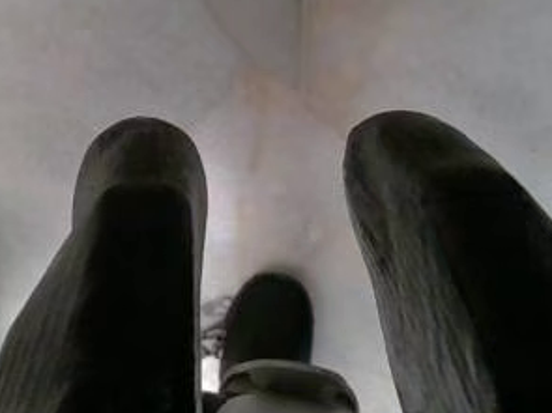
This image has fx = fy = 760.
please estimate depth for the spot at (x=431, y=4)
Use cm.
From the viewpoint of this photo, the spot at (x=431, y=4) is 65.5 centimetres away.

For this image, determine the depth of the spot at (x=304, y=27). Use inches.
From the lens, the spot at (x=304, y=27) is about 25.5 inches away.

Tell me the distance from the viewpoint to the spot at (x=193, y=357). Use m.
The spot at (x=193, y=357) sits 0.078 metres from the camera.

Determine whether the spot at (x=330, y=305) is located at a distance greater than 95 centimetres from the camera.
no

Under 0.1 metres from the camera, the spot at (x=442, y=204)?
yes

